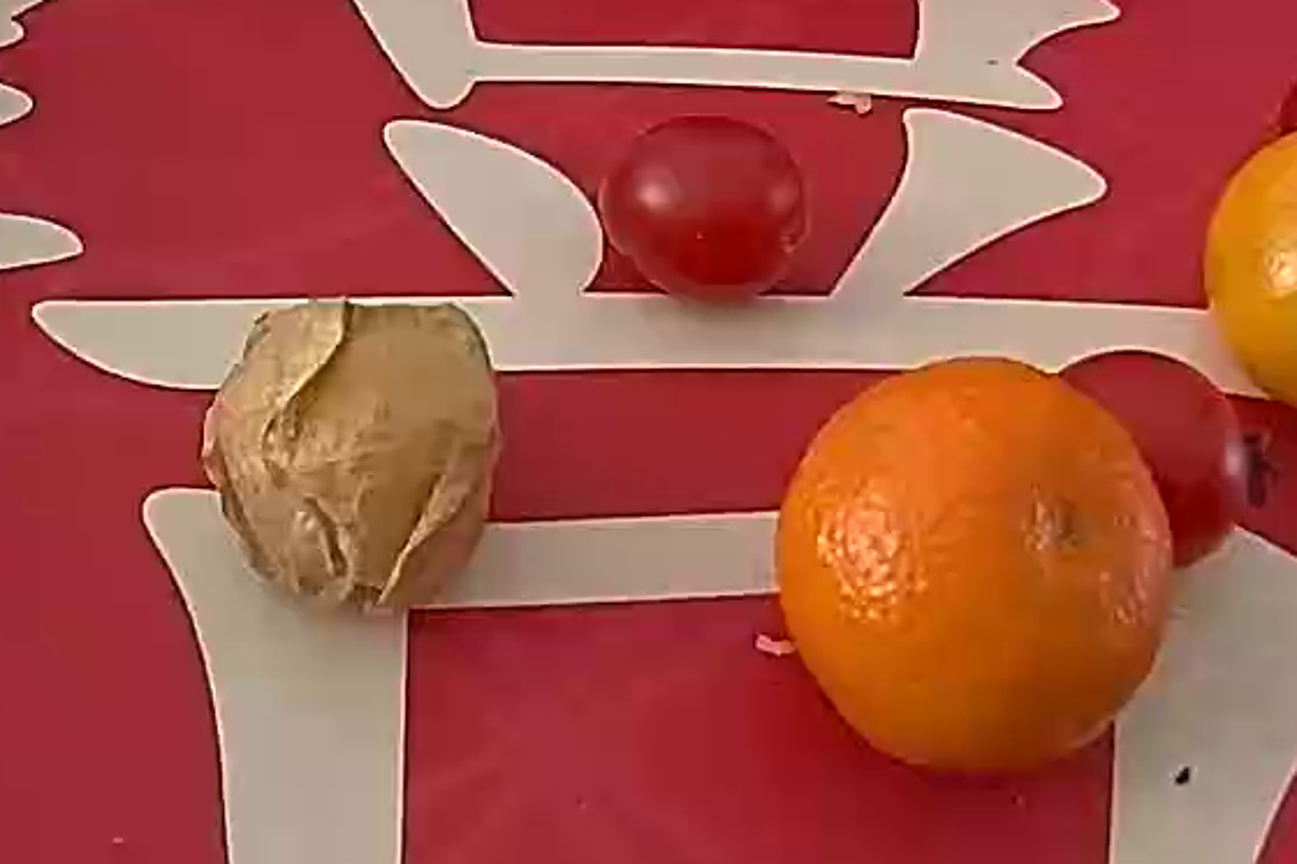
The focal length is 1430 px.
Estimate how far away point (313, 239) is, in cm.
16.5
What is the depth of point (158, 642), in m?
0.13
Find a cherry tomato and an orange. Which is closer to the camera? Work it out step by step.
Cherry tomato: pixel (709, 191), depth ≈ 14.7 cm
Orange: pixel (978, 568), depth ≈ 10.4 cm
Depths: 10.4 < 14.7
Closer: orange
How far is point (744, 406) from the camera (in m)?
0.15
